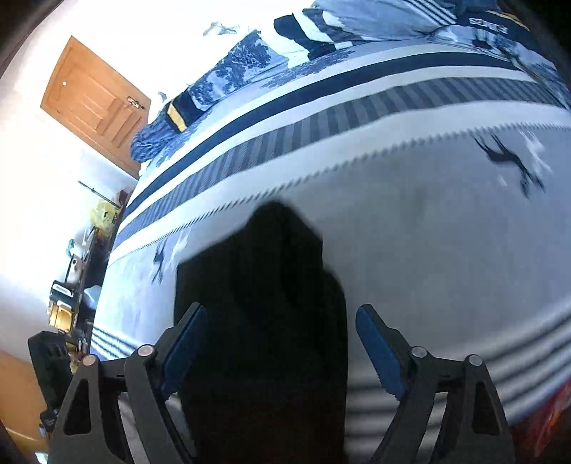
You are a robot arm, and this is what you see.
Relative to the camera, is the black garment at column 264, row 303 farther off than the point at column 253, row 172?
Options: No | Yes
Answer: No
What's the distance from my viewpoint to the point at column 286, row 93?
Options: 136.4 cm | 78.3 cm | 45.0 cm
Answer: 45.0 cm
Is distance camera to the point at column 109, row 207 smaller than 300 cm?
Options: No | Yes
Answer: Yes
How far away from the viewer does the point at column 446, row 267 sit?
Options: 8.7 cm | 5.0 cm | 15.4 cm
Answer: 15.4 cm
